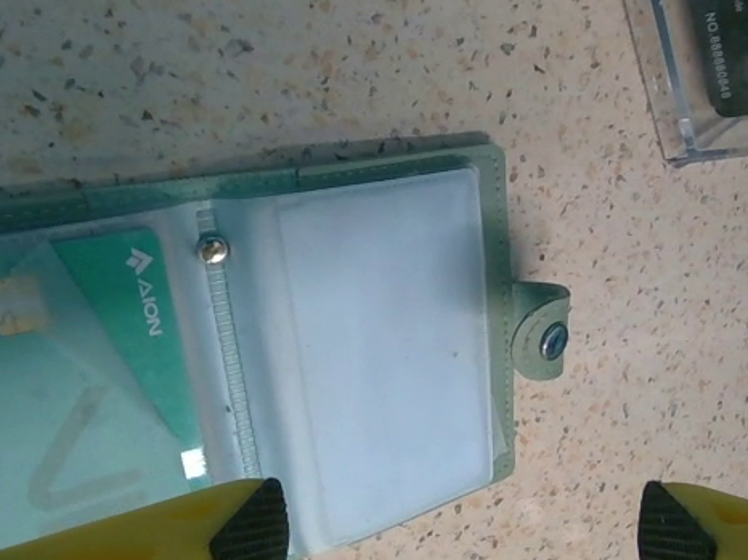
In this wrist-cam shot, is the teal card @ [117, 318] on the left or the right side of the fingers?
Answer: left
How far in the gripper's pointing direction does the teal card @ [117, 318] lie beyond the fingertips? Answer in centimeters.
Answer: 4 cm
